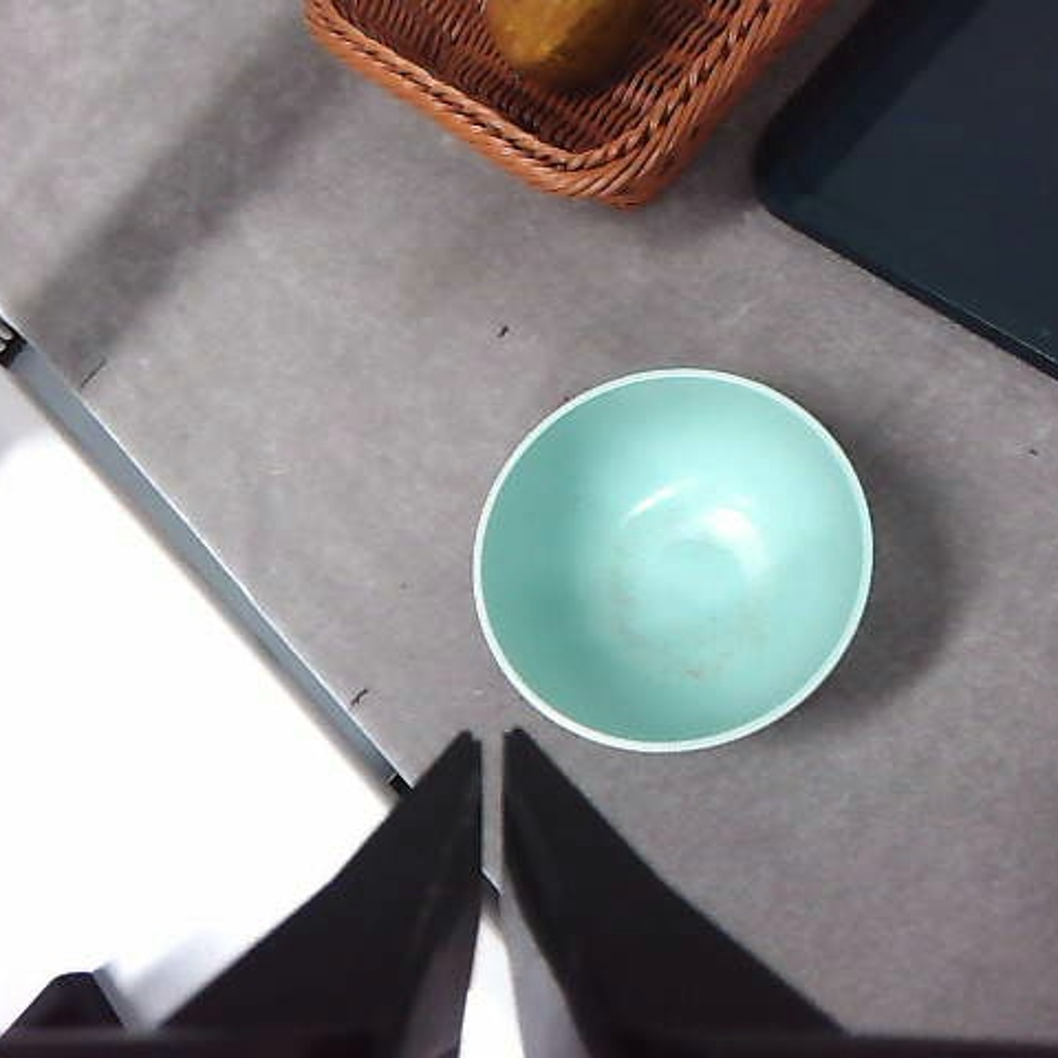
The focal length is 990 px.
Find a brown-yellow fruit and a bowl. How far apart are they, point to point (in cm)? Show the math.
Brown-yellow fruit: at (565, 45), depth ≈ 39.0 cm
Bowl: at (673, 541), depth ≈ 34.8 cm
Difference in the image plane ≈ 19.7 cm
Depth difference = 39.0 − 34.8 = 4.2 cm
Total distance = √(difference in the image plane² + depth difference²) = √(19.7² + 4.2²) = 20.1 cm
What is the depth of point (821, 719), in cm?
32.2
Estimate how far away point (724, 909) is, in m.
0.314
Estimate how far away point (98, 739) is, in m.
0.415
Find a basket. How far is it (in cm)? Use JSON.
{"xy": [706, 67], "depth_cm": 33.5}
